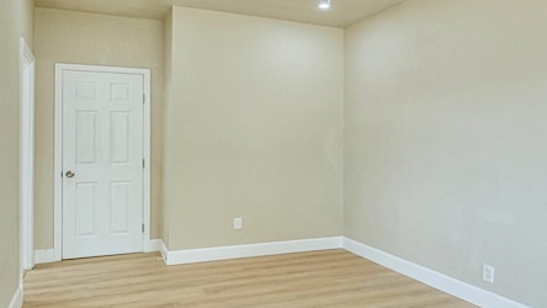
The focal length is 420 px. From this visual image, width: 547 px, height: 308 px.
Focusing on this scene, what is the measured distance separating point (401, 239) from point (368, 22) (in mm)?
2297

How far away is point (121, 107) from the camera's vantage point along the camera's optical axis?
4584 millimetres

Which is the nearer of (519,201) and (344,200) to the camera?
(519,201)

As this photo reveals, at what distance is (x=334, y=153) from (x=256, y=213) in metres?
1.17

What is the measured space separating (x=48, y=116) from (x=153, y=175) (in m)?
1.23

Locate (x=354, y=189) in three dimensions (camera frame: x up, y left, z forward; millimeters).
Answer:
(-396, -919, 4881)

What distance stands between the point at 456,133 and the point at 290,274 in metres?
1.96

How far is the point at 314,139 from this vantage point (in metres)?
4.92

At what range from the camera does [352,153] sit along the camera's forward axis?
4890 millimetres

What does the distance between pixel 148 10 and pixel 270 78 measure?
1469 millimetres

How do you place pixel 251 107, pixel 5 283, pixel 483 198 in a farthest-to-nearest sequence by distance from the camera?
1. pixel 251 107
2. pixel 483 198
3. pixel 5 283

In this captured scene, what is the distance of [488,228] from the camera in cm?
329

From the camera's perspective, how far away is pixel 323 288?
3697mm

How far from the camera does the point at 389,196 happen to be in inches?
170

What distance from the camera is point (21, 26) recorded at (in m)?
3.27

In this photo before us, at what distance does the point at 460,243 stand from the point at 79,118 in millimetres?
3851

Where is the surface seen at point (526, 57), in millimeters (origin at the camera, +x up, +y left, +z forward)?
(677, -1765, 2955)

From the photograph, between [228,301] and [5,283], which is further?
[228,301]

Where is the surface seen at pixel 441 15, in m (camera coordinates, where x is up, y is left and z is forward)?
(1.20, -1.45, 3.63)

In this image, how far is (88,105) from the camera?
4460mm

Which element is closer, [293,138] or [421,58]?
[421,58]

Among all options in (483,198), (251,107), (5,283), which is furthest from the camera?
(251,107)

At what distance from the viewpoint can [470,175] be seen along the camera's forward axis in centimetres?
343
